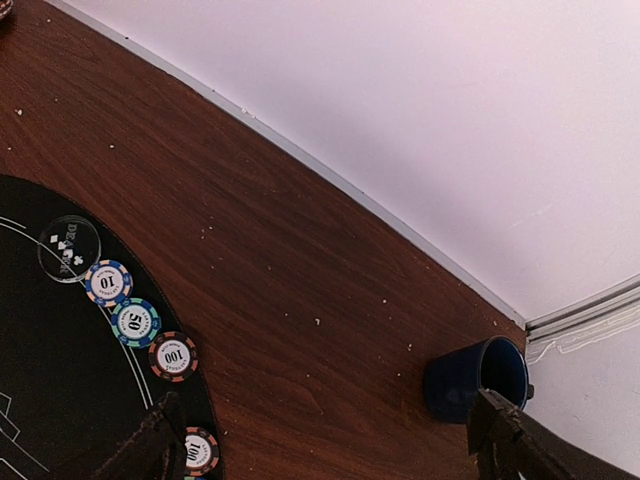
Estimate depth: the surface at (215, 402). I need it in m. 0.244 m
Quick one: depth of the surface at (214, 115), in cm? 38.0 cm
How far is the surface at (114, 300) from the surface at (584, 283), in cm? 56.6 cm
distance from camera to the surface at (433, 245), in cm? 44.9 cm
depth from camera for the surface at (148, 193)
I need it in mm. 299 mm
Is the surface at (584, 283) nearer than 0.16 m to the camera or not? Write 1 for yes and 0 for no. 0
